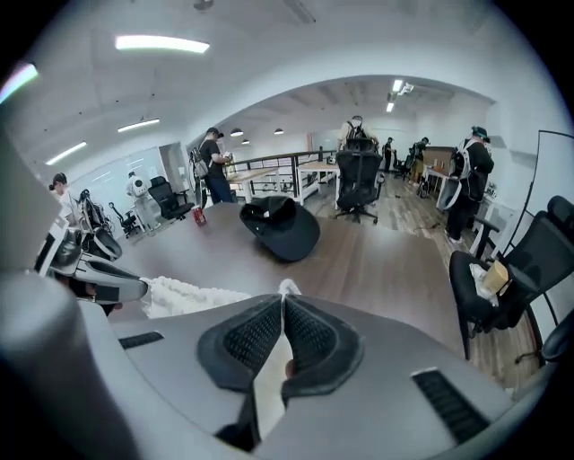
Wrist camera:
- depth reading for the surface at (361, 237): 39.7 centimetres
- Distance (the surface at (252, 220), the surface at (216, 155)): 161.1 centimetres
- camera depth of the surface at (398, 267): 27.5 centimetres
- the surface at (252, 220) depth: 46.8 centimetres
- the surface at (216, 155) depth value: 153.7 centimetres
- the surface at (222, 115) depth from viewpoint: 251.5 centimetres
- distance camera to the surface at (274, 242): 38.7 centimetres
